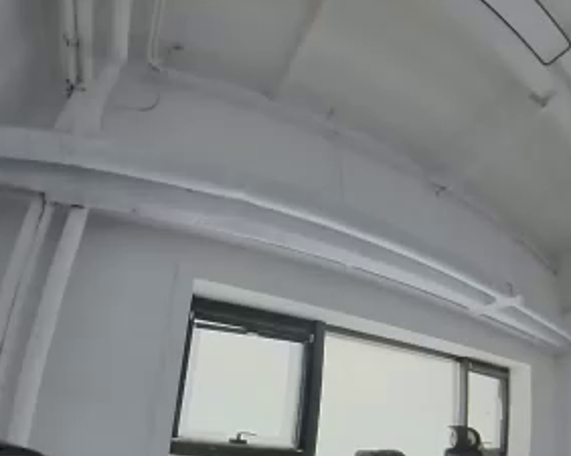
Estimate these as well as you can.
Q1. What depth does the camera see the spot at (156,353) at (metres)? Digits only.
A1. 1.22

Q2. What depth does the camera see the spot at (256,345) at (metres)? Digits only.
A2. 1.76

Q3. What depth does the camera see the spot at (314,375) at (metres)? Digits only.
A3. 1.74

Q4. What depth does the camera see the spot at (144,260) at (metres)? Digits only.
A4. 1.43

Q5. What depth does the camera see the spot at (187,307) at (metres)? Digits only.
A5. 1.41

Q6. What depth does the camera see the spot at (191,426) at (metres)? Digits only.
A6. 1.33

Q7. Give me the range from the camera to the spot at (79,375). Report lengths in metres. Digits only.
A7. 1.00

